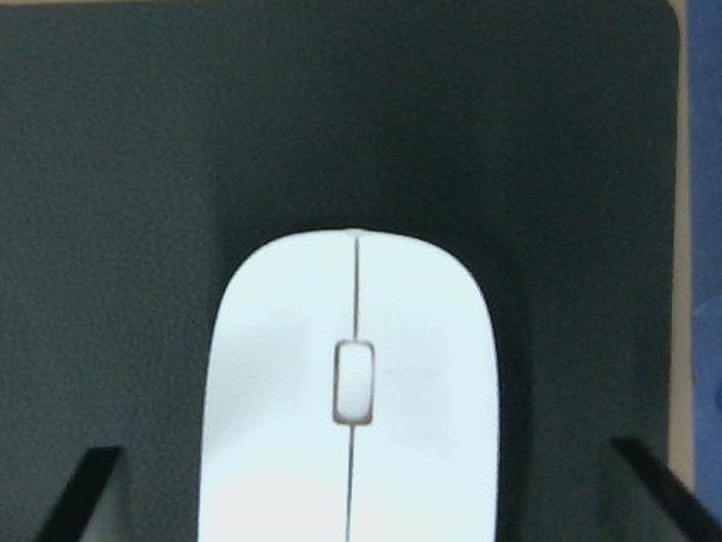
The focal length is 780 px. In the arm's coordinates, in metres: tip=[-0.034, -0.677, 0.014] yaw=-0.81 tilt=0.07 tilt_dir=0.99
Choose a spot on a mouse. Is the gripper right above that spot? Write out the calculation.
Mouse: pixel (352, 407)
Going straight down, the gripper lands at: (358, 461)
Gap right in the picture ~ -0.001 m
Gap up in the picture ~ 0.015 m
Picture right, in the arm's axes = (cos(yaw), sin(yaw)) = (cos(-0.81), sin(-0.81)) = (0.689, -0.724)
Picture up, in the arm's axes = (-sin(yaw), cos(yaw)) = (0.724, 0.689)
Move = gap right * picture right + gap up * picture up = -0.001 * (0.689, -0.724) + 0.015 * (0.724, 0.689) = (0.010, 0.011) m
Target = tip + move = (-0.034, -0.677) + (0.010, 0.011) = (-0.024, -0.666) m
Length of the move = sqrt(0.010**2 + 0.011**2) = 0.015 m
Lined up (within 0.02 m)? 0.015 < 0.02, so yes
